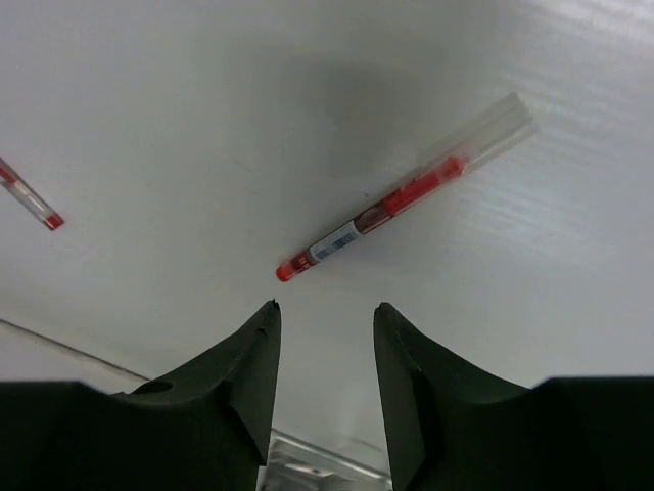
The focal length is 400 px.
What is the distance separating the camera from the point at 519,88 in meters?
0.142

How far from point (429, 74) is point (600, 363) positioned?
0.169m

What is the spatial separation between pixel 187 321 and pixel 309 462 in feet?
0.530

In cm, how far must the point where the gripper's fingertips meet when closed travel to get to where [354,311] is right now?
8.1

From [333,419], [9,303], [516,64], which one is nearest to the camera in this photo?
[516,64]

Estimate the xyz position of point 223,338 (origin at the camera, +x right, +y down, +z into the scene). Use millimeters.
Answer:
(-76, 60, 275)

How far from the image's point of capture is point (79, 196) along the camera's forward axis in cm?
23.2

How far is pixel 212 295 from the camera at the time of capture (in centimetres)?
25.1

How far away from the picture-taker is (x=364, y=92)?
6.17 inches

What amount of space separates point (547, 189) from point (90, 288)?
0.953 feet

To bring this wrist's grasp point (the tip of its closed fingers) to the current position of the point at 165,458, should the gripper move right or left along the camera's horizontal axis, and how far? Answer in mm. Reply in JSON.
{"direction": "left", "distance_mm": 19}

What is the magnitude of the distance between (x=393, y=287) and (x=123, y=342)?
0.228 m

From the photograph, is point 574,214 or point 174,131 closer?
point 574,214

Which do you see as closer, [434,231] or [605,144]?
[605,144]

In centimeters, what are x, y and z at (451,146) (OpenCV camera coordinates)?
(4.7, -4.1, 16.0)

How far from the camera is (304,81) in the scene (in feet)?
0.526

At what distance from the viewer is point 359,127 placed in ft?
0.542

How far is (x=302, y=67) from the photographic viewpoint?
15.7 cm

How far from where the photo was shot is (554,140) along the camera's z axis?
0.489ft

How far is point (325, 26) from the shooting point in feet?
0.481

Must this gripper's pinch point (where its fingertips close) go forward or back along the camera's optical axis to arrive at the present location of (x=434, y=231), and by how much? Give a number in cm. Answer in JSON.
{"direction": "forward", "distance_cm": 3.6}

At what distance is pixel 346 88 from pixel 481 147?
58 millimetres

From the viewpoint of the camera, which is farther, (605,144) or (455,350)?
(455,350)

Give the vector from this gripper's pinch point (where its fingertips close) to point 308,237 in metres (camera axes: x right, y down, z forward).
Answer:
(-0.011, -0.028, 0.057)

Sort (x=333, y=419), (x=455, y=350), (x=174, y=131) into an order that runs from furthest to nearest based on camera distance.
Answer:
(x=333, y=419)
(x=455, y=350)
(x=174, y=131)

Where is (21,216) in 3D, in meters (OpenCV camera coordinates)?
(-0.201, -0.022, 0.256)

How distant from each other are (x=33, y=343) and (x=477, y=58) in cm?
40.3
